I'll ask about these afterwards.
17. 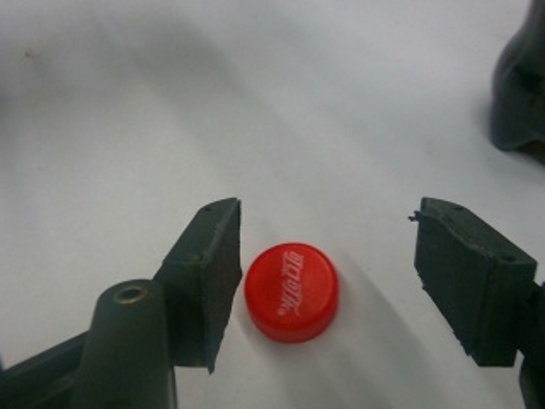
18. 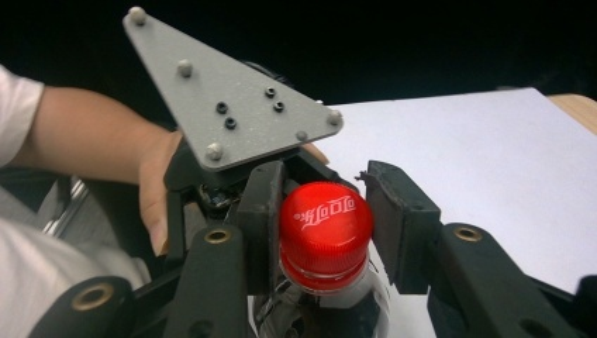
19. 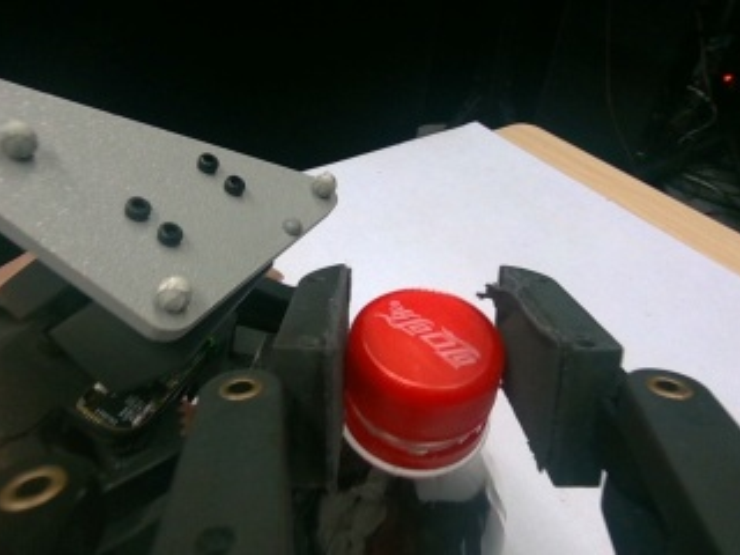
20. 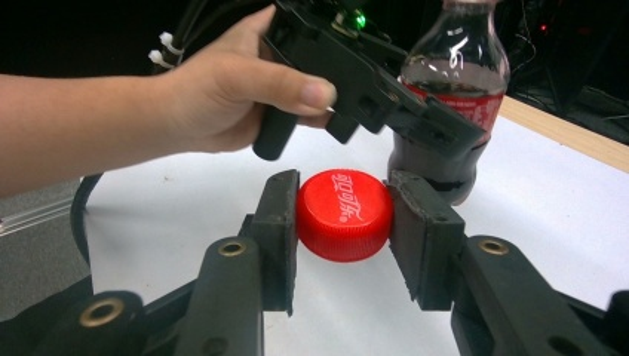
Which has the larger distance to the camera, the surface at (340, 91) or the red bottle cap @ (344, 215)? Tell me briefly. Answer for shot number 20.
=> Probably the surface at (340, 91).
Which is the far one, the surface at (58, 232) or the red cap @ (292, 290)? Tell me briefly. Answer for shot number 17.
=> The surface at (58, 232) is the farther one.
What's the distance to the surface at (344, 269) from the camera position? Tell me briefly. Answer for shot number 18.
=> The surface at (344, 269) sits about 8.7 centimeters away.
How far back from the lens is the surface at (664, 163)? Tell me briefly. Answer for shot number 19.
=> Its depth is about 176.7 centimeters.
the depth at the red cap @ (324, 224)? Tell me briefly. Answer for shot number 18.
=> That's 8.9 centimeters.
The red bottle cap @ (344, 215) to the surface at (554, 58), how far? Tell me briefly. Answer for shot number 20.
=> They're about 220.5 centimeters apart.
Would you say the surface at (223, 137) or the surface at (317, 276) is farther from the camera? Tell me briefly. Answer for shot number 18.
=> The surface at (223, 137) sits farther back.
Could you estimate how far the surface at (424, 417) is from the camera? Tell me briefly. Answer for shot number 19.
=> Depth: 8.4 centimeters.
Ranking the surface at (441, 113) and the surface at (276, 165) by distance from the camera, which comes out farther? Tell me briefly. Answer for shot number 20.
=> That's the surface at (276, 165).
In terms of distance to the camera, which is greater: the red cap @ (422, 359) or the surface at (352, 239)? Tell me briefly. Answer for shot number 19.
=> The surface at (352, 239), by depth.
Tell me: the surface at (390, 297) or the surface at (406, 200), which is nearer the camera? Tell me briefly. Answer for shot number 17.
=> the surface at (390, 297)
